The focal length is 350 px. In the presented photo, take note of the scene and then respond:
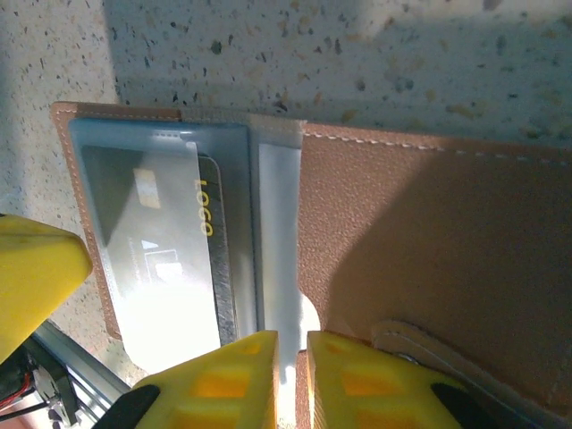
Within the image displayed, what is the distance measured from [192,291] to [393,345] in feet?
0.199

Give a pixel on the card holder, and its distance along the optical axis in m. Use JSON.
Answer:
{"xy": [375, 250], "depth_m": 0.075}

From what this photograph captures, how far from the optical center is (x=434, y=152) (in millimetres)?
63

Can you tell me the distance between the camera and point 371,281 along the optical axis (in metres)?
0.078

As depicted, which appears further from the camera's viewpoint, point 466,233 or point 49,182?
point 49,182

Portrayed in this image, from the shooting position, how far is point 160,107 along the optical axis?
0.111 m

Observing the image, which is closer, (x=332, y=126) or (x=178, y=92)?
(x=332, y=126)

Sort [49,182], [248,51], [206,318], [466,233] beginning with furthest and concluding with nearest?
[49,182] → [206,318] → [248,51] → [466,233]

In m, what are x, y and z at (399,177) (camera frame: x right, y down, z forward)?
(0.022, -0.008, 0.068)

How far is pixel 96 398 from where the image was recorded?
27.6 centimetres

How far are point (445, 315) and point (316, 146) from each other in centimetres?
4.4

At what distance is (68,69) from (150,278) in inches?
3.55

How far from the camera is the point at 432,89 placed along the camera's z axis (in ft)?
0.211

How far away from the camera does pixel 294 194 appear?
0.084 m

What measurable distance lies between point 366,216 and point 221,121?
45 mm

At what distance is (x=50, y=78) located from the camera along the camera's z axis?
147 mm

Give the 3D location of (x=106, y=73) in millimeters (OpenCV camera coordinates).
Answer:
(-63, -51, 122)

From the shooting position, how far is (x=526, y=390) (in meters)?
0.065
